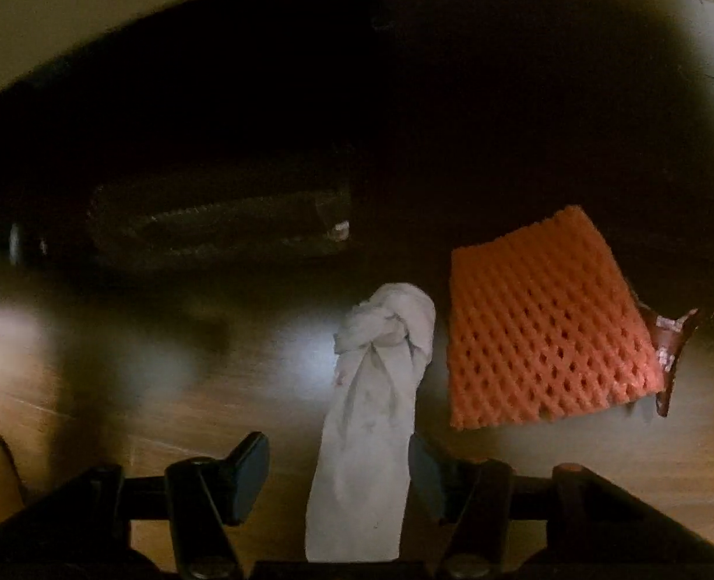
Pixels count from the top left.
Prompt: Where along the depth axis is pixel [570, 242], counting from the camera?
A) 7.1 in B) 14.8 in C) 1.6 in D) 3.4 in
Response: A

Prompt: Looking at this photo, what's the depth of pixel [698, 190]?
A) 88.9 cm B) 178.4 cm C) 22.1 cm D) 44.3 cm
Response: C

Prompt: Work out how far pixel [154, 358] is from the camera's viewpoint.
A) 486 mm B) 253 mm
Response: B

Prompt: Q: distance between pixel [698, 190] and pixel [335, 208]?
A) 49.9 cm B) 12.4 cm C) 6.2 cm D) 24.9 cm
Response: D

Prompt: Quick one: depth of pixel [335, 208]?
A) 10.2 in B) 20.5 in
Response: A

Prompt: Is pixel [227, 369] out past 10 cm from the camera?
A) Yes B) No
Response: A

